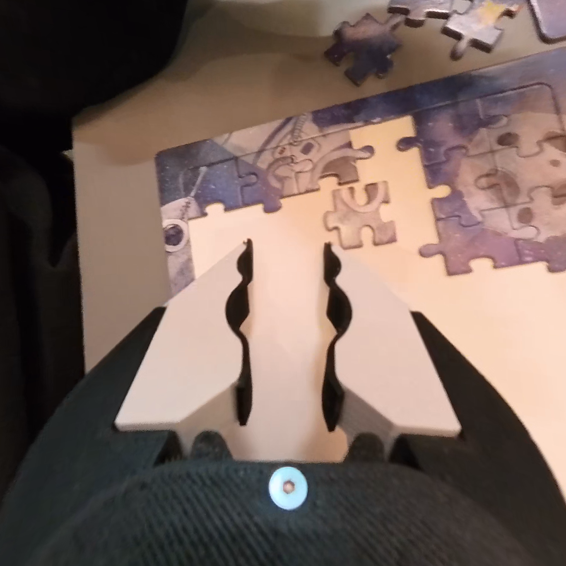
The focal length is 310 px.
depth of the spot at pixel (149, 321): 8.9 centimetres.
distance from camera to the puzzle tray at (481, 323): 14.1 centimetres.
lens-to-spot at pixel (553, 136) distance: 14.0 centimetres.
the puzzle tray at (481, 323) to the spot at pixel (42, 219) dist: 24.7 centimetres.
